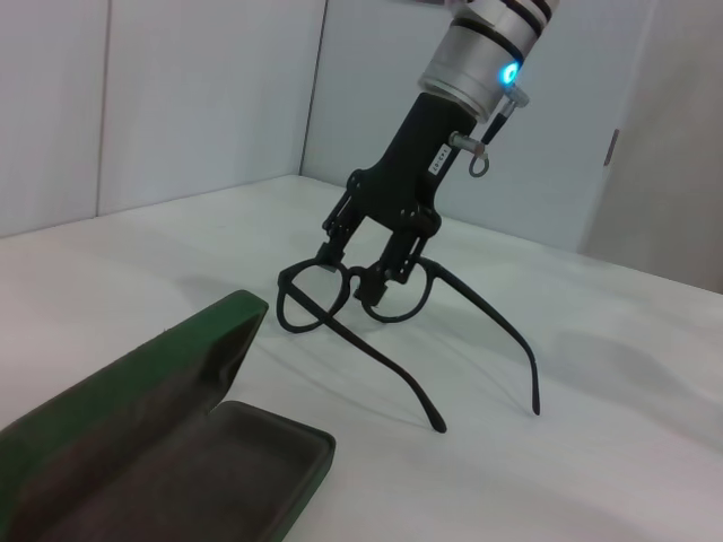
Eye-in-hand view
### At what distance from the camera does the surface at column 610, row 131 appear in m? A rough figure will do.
Close to 0.80 m.

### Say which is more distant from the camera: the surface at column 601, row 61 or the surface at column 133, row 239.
The surface at column 601, row 61, by depth.

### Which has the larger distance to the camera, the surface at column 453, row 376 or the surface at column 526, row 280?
Farther: the surface at column 526, row 280

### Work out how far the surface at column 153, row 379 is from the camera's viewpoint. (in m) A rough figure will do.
Depth: 0.25 m.

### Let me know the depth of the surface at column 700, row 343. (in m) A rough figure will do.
I'd estimate 0.62 m.

